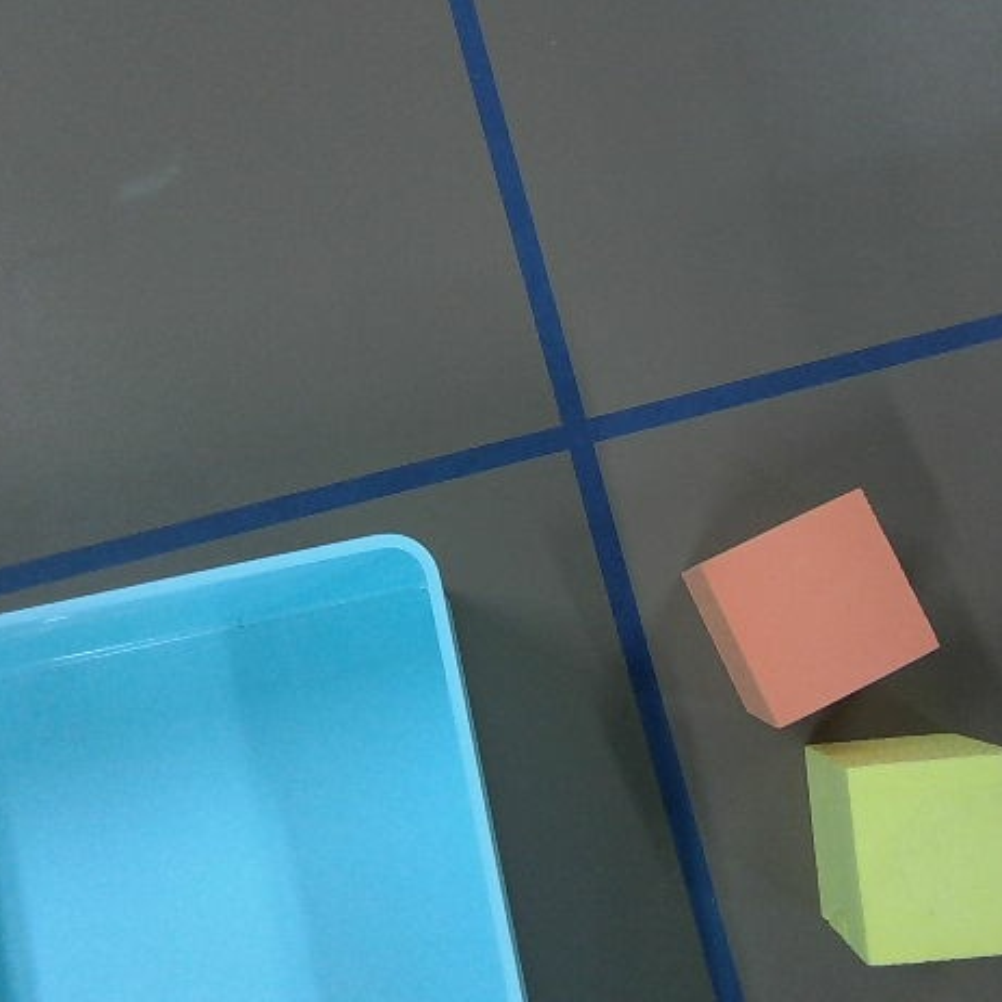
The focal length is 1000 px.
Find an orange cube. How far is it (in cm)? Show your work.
Pixel: (812, 613)
Edge pixels: (771, 531), (849, 690)
Span in pixels = √((849 − 771)² + (690 − 531)²) = 177 px
Physical span ≈ 5.9 cm
Depth = focal length × physical span ÷ span in pixels = 1000 × 5.9 ÷ 177 = 33.3 cm
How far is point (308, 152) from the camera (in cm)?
41.0
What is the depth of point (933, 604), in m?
0.401
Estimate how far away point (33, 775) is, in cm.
37.4
